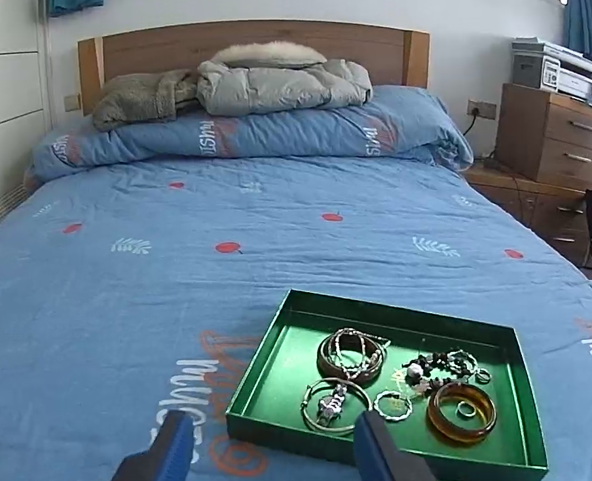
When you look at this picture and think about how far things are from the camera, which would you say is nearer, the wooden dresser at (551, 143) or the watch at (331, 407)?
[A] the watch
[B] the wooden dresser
A
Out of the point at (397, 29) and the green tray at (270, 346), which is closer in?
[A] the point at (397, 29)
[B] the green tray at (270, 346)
B
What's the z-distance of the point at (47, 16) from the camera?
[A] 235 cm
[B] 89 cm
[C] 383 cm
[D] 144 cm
D
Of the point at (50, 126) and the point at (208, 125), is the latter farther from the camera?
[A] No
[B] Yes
A
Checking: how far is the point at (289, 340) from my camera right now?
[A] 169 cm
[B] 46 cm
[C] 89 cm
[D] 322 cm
B
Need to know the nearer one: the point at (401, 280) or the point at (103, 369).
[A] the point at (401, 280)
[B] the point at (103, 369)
B
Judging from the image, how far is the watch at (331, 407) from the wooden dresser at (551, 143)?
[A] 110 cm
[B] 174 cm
B
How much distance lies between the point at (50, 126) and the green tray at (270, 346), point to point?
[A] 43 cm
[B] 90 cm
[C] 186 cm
C
